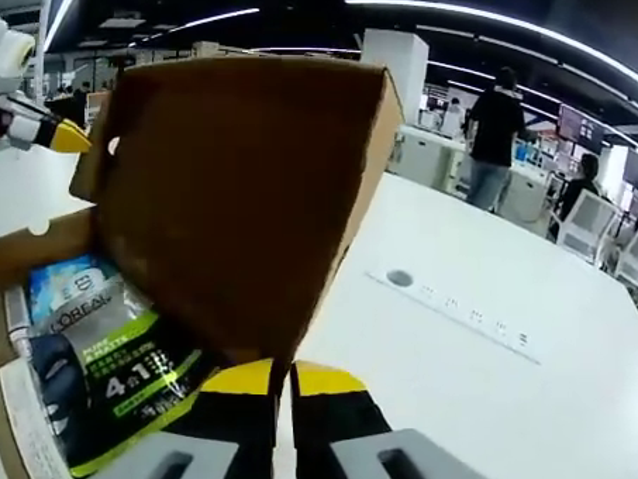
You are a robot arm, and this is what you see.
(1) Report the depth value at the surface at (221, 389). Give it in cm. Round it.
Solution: 8
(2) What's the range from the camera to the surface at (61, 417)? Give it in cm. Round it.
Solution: 11
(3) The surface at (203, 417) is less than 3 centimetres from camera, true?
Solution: no
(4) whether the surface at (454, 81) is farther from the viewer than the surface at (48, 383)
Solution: yes
